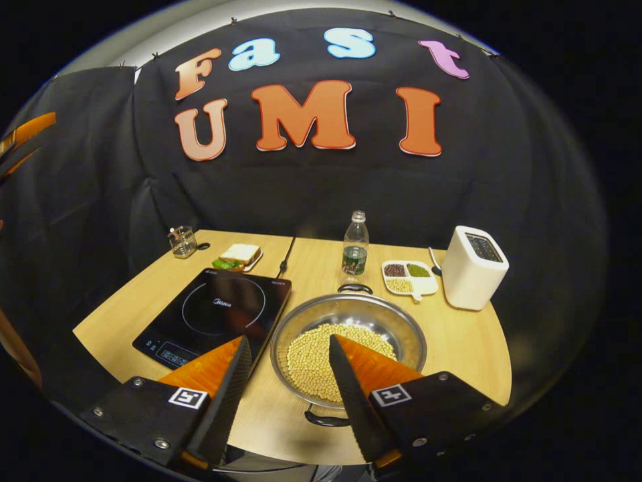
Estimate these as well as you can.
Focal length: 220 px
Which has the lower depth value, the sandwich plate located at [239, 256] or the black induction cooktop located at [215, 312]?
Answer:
black induction cooktop
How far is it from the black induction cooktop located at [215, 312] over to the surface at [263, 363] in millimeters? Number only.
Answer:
135
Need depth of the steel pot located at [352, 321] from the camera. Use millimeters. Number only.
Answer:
363
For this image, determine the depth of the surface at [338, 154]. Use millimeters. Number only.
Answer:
625
